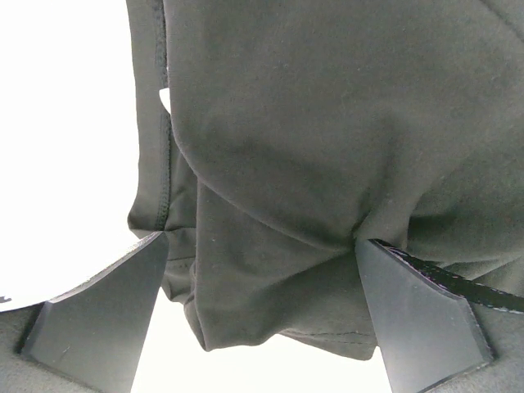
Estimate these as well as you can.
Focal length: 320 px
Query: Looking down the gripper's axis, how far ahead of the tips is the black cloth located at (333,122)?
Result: approximately 1.6 cm
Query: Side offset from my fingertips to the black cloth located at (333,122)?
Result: 2.7 cm to the right
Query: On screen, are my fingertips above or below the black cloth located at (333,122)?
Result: below
